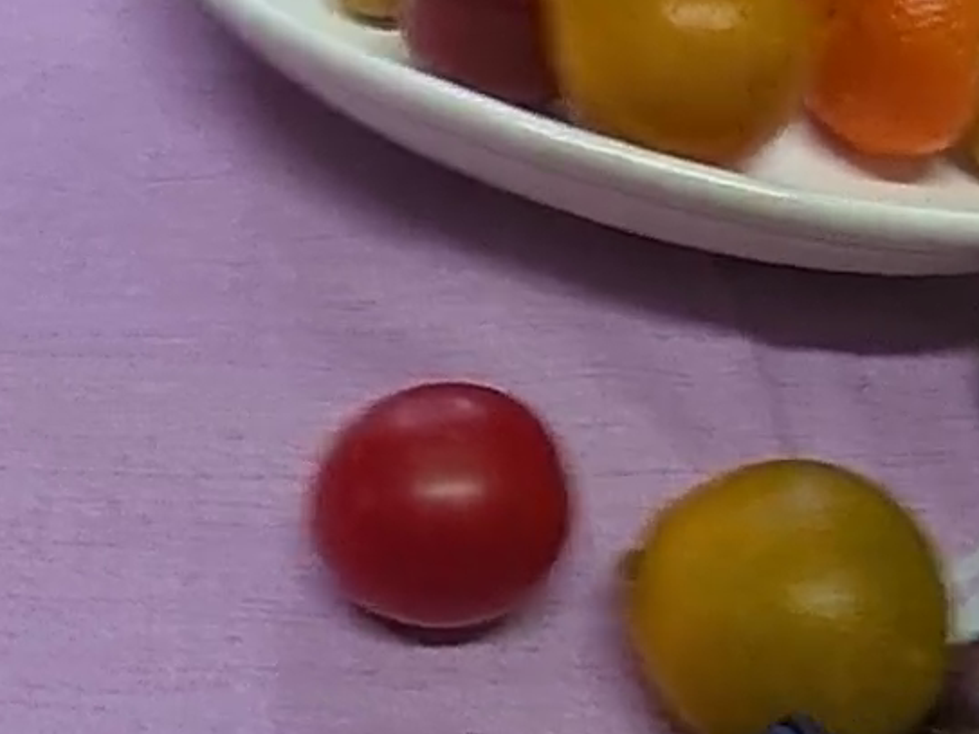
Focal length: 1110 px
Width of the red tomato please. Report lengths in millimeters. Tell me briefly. Somewhere near 33 mm.
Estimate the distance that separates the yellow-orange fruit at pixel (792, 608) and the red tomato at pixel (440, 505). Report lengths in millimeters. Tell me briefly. Just about 43 mm.
